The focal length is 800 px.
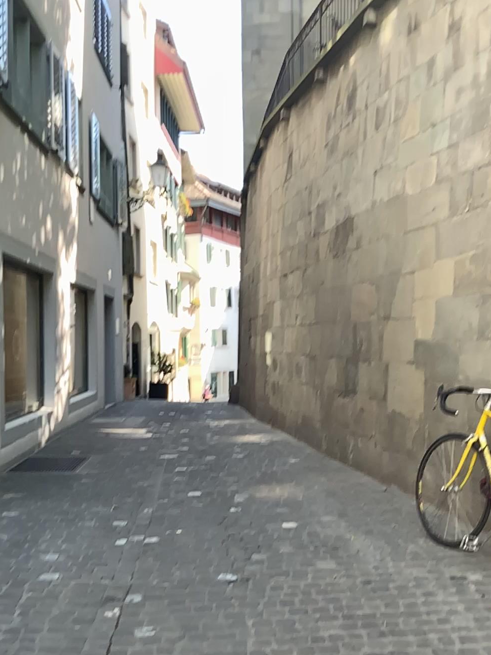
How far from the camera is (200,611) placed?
3731 mm

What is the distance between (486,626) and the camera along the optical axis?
3.39m

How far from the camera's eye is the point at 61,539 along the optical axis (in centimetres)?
497

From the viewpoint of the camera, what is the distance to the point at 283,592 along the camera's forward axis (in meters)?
3.95

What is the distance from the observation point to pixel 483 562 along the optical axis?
426 centimetres

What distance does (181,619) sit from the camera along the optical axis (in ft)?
11.9
